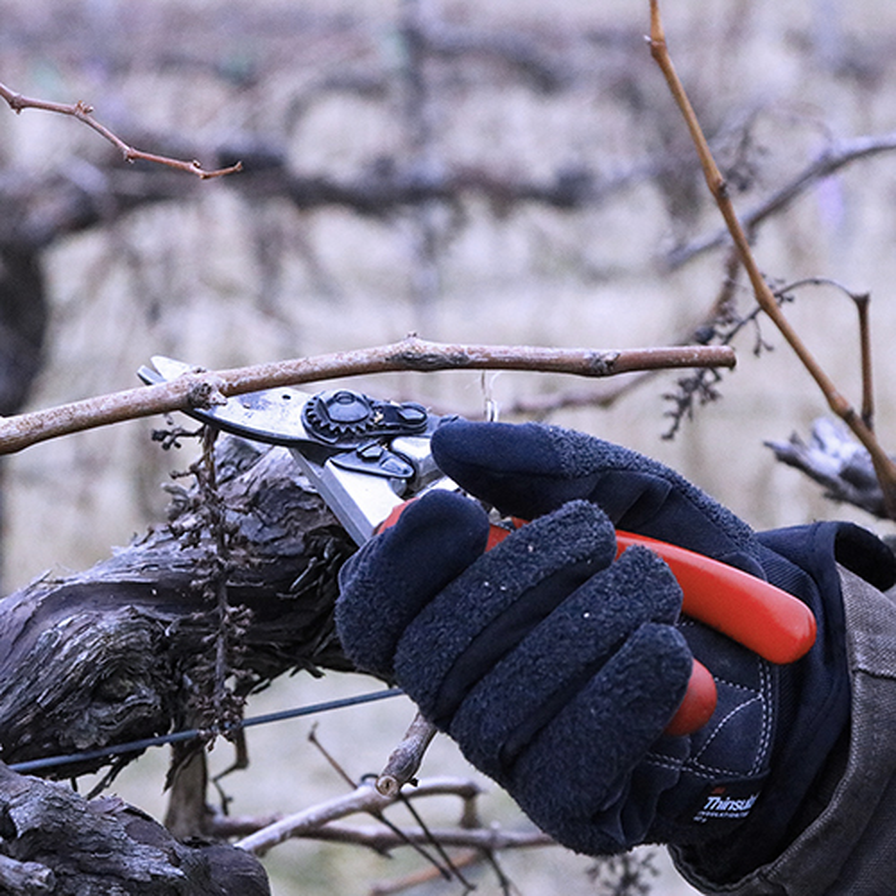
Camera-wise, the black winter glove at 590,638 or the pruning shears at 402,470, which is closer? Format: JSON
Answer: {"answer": "black winter glove"}
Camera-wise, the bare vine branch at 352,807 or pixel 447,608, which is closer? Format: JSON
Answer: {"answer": "pixel 447,608"}
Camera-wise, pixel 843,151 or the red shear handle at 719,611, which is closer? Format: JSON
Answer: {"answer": "red shear handle at 719,611"}
